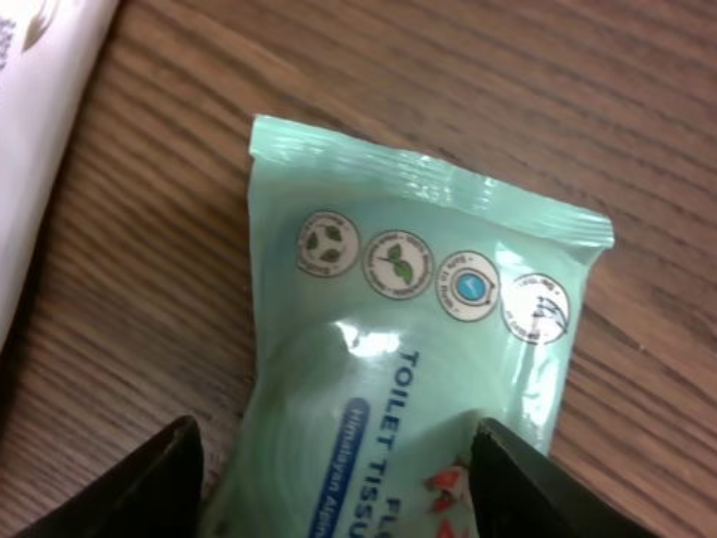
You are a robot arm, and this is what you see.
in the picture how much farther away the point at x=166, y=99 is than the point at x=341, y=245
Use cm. approx. 2.6 cm
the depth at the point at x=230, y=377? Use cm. approx. 12.2 cm
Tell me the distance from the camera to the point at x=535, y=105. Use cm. approx. 12.8 cm
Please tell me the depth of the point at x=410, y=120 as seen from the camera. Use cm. approx. 12.6 cm
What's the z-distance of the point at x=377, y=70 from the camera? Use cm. approx. 12.6 cm
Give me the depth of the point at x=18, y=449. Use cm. approx. 11.9 cm
